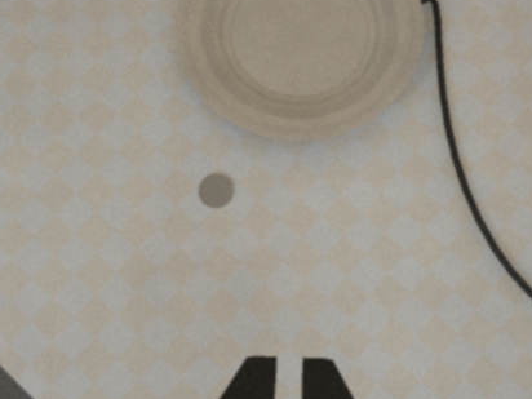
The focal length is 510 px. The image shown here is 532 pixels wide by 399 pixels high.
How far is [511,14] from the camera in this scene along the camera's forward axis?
0.351m

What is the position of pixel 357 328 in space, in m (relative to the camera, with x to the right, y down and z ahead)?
(0.057, 0.081, 0.318)

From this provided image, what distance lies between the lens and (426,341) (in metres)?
0.313

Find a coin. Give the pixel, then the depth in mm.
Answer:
[215, 190], 340 mm

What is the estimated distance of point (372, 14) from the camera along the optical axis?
351 millimetres

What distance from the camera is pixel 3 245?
1.135 ft

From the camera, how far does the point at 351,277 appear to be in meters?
0.325

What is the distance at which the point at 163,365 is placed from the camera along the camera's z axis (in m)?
0.323

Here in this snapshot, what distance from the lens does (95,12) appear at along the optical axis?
1.227ft

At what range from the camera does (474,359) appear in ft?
1.013
